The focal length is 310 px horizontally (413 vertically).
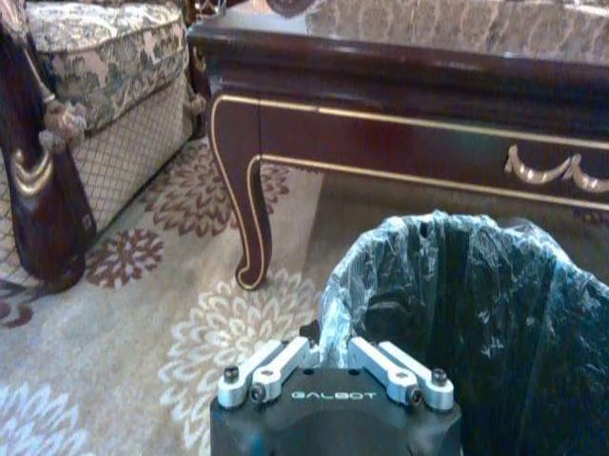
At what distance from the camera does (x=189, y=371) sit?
2.367 feet

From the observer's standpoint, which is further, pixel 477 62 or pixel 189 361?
pixel 189 361

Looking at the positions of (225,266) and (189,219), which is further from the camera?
(189,219)

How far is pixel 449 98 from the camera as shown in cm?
56.7

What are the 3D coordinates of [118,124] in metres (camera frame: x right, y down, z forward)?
(-0.595, -0.246, 0.968)

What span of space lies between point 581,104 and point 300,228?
75.4 centimetres

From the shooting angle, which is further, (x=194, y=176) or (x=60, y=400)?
(x=194, y=176)

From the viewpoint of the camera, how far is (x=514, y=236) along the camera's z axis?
0.253 meters

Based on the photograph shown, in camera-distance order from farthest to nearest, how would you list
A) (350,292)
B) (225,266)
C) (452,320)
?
(225,266)
(452,320)
(350,292)

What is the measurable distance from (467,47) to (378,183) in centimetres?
74.5

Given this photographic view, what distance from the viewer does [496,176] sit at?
2.051ft

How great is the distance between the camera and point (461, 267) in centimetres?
26.6

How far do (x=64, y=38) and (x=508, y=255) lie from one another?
99.0 centimetres

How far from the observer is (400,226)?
25.8 cm

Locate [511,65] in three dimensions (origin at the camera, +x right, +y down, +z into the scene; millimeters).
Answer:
(343, -207, 516)

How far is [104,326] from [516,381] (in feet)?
2.925

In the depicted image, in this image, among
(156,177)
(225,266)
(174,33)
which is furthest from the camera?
(156,177)

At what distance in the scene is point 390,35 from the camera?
58.2 centimetres

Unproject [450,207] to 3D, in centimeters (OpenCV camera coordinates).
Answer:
(54.9, -6.3, 118.2)

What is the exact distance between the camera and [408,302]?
268mm

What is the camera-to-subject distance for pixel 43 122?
0.702m

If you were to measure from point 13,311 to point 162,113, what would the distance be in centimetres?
65.3

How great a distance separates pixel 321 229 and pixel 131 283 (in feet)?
1.963
